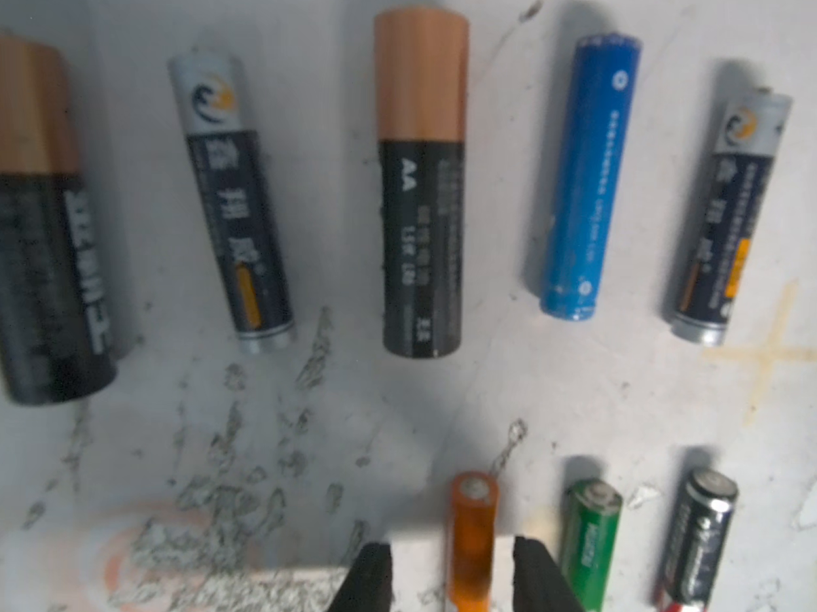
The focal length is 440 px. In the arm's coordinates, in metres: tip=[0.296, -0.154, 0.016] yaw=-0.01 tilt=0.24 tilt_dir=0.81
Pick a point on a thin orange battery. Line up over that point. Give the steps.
Thin orange battery: at (472, 571)
Going straight down, the gripper lands at: (455, 537)
Offset right in the image ≈ 0.002 m
Offset up in the image ≈ -0.004 m
Image right, in the arm's axes = (cos(yaw), sin(yaw)) = (cos(-0.01), sin(-0.01)) = (1.000, -0.010)
Image up, in the arm's axes = (-sin(yaw), cos(yaw)) = (0.010, 1.000)
Move = offset right × image right + offset up × image up = 0.002 × (1.000, -0.010) + (-0.004) × (0.010, 1.000) = (0.002, -0.004) m
New position = tip + move = (0.296, -0.154) + (0.002, -0.004) = (0.298, -0.158) m
Distance to move = √(0.002² + (-0.004)²) = 0.004 m
Lined up before moving (within 0.02 m)? 0.004 < 0.02, so yes
